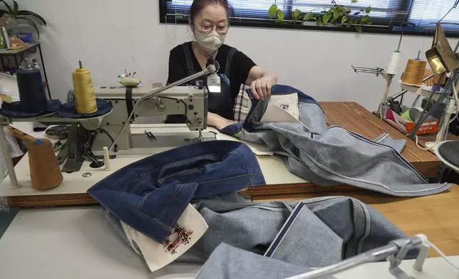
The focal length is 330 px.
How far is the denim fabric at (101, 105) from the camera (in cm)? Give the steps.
Endpoints: (57, 112), (112, 105)
Actual size ~ 17.0 cm
Apparent size = sqrt((112 - 57)**2 + (112 - 105)**2) = 55 px
Distance = focal length * actual size / apparent size = 330 * 17.0 / 55 = 102.0 cm
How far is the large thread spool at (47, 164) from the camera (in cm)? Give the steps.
Endpoints: (41, 139), (48, 189)
Actual size ~ 15.1 cm
Apparent size = sqrt((48 - 41)**2 + (189 - 139)**2) = 50 px
Distance = focal length * actual size / apparent size = 330 * 15.1 / 50 = 99.7 cm
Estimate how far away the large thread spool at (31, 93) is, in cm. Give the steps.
Endpoints: (28, 67), (35, 113)
Actual size ~ 12.9 cm
Apparent size = sqrt((35 - 28)**2 + (113 - 67)**2) = 47 px
Distance = focal length * actual size / apparent size = 330 * 12.9 / 47 = 90.6 cm
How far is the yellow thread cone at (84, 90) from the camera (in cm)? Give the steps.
Endpoints: (79, 60), (87, 114)
Actual size ~ 15.9 cm
Apparent size = sqrt((87 - 79)**2 + (114 - 60)**2) = 55 px
Distance = focal length * actual size / apparent size = 330 * 15.9 / 55 = 95.4 cm
